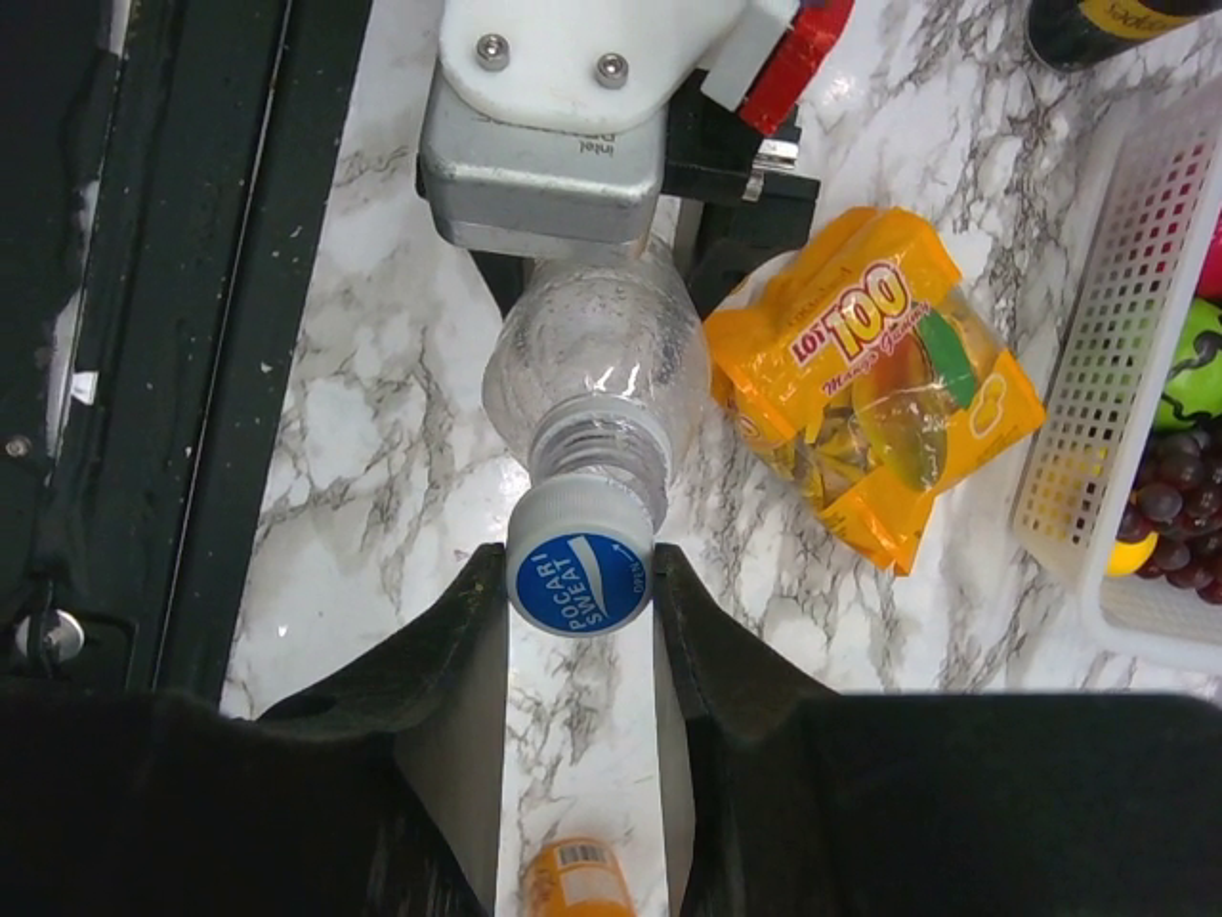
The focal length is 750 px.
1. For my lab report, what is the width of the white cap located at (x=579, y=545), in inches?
1.0
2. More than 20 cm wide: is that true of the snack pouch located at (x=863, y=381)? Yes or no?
No.
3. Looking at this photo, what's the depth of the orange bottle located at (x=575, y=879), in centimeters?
43.6
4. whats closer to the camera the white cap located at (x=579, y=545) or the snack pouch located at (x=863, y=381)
white cap
